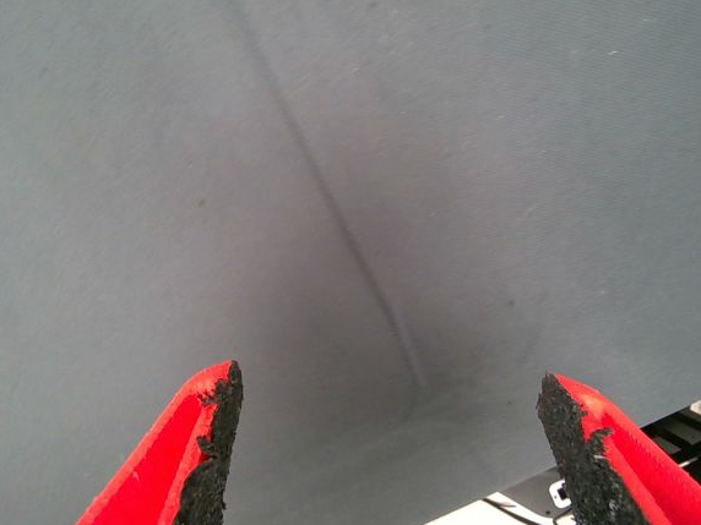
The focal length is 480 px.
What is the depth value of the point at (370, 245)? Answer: Depth: 189 mm.
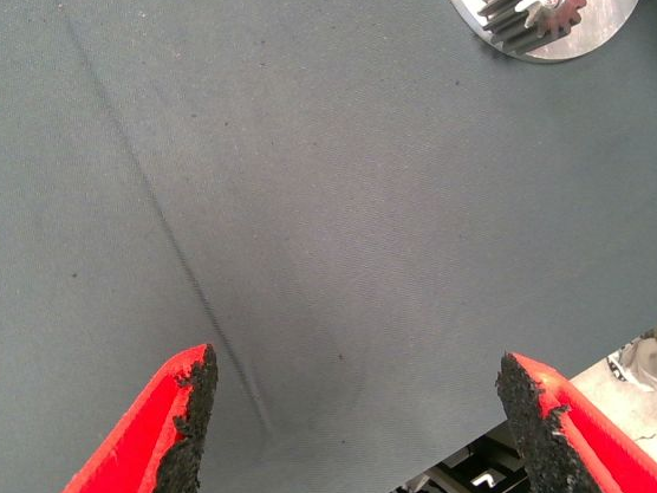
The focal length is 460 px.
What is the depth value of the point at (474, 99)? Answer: Depth: 247 mm.
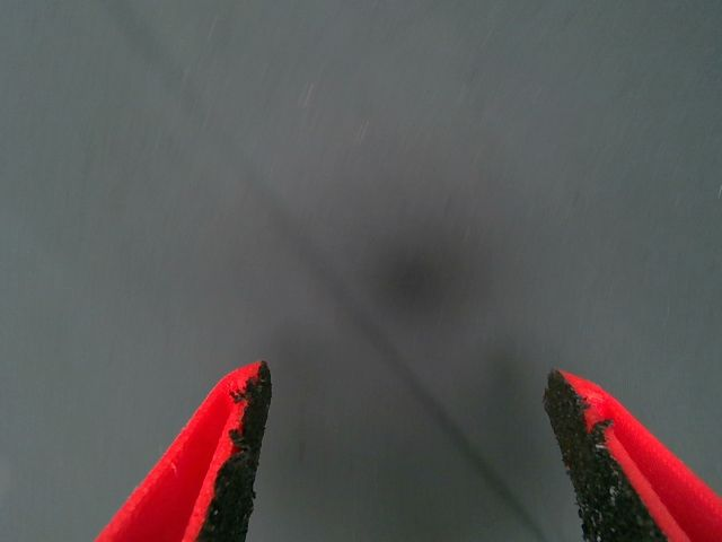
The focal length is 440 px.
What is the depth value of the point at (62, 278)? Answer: Depth: 139 mm.
